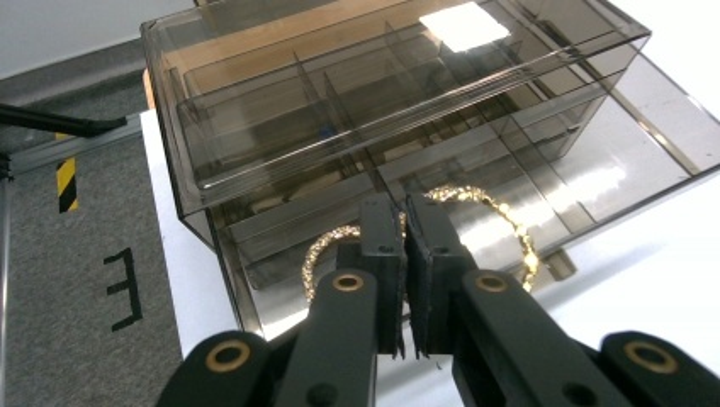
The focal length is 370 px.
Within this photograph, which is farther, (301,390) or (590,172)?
(590,172)

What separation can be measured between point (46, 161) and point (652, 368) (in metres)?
1.441

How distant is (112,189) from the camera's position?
104.3 cm

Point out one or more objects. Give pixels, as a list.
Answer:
- thin gold glittering ring-shaped bangle (500,214)

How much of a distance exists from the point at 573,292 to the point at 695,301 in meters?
0.069

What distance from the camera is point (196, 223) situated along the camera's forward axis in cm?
14.7

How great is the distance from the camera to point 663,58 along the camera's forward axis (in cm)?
31.3

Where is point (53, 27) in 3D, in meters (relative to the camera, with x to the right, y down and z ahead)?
(-0.944, -0.541, 1.128)

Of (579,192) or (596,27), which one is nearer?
(596,27)

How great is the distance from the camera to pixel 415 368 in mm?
205

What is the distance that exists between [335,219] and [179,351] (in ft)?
2.638

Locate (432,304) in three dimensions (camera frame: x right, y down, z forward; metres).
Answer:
(0.016, 0.022, 0.079)

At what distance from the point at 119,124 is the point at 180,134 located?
119.5cm

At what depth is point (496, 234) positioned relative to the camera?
23.8cm

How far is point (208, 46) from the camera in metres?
0.205

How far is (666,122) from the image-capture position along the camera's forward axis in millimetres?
181

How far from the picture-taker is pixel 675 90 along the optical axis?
17.2 cm
